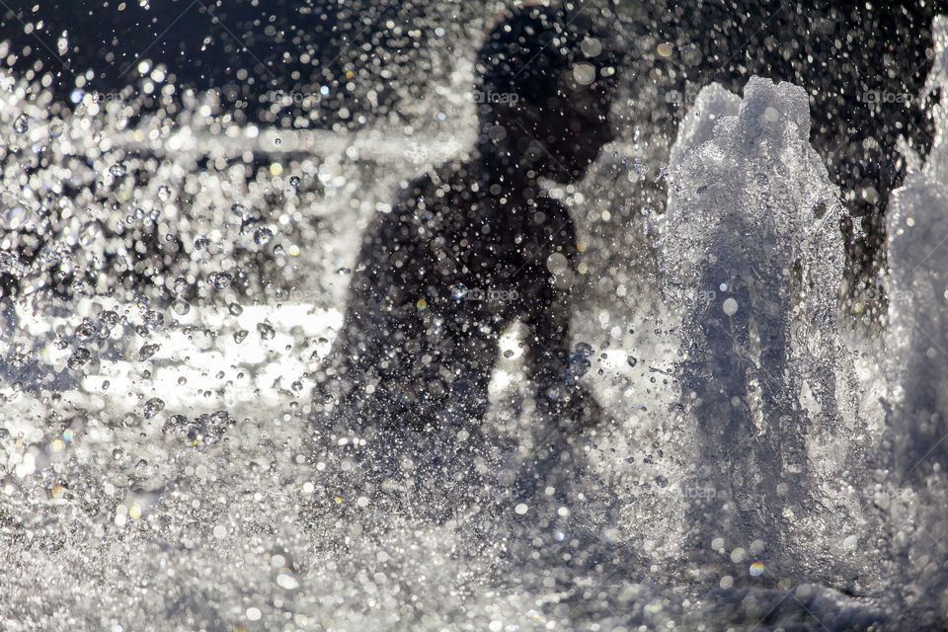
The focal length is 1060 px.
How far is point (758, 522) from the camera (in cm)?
162.2
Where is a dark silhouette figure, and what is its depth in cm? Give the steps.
Location: (480, 246)
Edges: (400, 427), (578, 18)
Apparent size = √((578 − 400)² + (427 − 18)²) = 446 px
Physical size ≈ 67.0 cm
Distance = focal length × physical size / apparent size = 1060 × 67.0 / 446 = 159.2 cm
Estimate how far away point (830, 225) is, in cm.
172.9
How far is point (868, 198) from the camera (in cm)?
179.4
